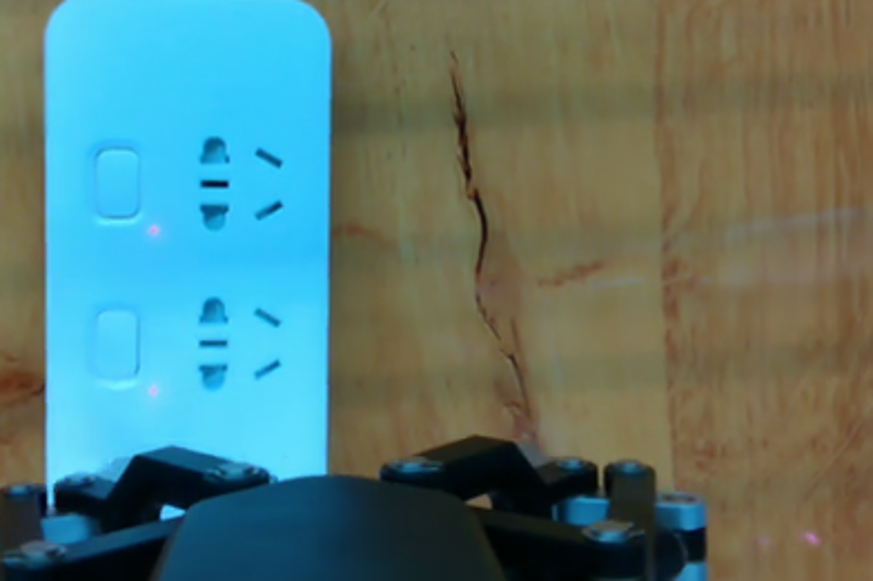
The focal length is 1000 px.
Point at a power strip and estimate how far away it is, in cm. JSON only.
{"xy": [185, 70], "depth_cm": 26.2}
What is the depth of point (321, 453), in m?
0.271
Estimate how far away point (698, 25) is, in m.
0.298
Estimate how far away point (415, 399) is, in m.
0.300
